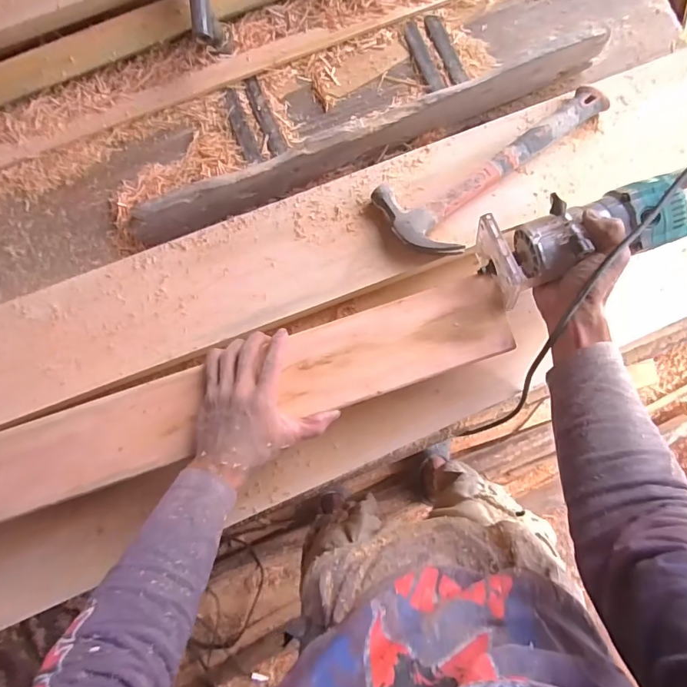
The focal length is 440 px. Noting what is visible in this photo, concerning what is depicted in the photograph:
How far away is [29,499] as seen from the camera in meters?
0.520

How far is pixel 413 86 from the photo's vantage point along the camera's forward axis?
2.105ft

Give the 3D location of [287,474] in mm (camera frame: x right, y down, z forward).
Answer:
(-70, 166, 576)

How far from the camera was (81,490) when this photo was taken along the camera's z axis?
0.506m

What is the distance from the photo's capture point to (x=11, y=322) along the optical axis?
0.606 meters

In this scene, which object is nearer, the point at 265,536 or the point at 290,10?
the point at 290,10

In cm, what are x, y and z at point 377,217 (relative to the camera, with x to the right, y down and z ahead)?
(4.5, -16.6, 57.4)

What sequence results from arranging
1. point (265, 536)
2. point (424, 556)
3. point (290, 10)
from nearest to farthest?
point (424, 556) < point (290, 10) < point (265, 536)

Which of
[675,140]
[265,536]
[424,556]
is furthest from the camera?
[265,536]

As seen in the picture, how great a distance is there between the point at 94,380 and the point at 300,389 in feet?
0.947

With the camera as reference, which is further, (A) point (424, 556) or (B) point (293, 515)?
(B) point (293, 515)

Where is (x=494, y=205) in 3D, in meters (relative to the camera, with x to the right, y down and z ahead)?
(0.199, -0.181, 0.566)

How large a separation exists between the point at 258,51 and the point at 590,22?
0.496 meters

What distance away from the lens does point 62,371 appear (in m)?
0.600

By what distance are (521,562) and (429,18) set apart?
745 mm

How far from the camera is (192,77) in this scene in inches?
25.72

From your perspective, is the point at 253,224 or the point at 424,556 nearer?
the point at 424,556

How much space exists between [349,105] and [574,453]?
1.828ft

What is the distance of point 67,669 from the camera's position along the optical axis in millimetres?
321

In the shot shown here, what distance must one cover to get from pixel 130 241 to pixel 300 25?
0.407 metres

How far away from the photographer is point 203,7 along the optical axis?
571mm

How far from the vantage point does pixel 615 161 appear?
22.15 inches

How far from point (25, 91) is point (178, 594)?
0.706 metres
